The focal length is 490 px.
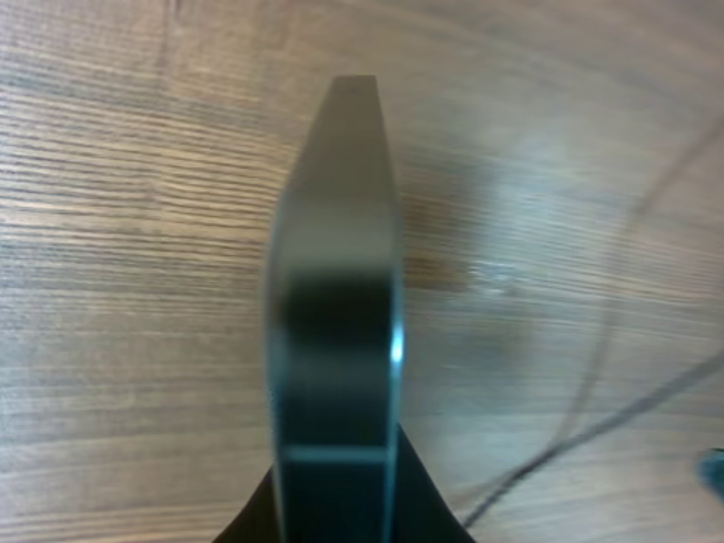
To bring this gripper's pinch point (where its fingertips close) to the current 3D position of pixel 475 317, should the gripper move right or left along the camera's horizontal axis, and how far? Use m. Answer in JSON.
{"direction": "right", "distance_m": 0.062}

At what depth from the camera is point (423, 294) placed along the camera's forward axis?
24.2 centimetres

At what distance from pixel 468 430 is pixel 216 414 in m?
0.147

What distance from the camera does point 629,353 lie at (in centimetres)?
32.2

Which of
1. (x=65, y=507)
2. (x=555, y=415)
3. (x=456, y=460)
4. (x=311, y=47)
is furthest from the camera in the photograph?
(x=555, y=415)

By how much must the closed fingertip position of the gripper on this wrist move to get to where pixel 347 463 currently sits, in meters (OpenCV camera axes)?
(0.001, -0.012, -0.040)

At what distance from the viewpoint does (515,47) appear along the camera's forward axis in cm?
21.7

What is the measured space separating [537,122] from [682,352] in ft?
0.724

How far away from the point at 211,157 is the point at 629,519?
424 millimetres

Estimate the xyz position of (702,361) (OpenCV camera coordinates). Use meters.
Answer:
(0.250, 0.066, 0.360)

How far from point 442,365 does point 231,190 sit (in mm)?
144

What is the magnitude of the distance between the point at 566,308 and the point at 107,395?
0.789ft

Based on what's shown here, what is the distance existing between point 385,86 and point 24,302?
0.525 ft

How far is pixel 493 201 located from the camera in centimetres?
24.0

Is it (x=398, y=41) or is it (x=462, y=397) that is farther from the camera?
(x=462, y=397)

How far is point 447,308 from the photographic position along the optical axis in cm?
25.0

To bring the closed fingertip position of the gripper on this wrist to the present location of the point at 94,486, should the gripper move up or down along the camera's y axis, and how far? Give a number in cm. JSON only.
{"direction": "down", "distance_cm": 5.9}

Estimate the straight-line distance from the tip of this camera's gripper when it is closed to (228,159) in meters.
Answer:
0.129

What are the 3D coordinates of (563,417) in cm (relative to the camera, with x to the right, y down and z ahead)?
(13.0, 9.4, 31.7)

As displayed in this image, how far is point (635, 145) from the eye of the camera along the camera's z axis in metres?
0.264

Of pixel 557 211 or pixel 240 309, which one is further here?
pixel 557 211

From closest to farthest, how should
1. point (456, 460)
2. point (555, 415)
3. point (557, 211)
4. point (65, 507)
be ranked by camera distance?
point (65, 507), point (557, 211), point (456, 460), point (555, 415)

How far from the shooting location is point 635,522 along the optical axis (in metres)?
0.402

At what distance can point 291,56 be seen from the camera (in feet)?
0.600

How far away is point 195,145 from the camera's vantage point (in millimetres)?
180

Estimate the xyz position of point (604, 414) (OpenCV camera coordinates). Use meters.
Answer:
(0.165, 0.097, 0.334)
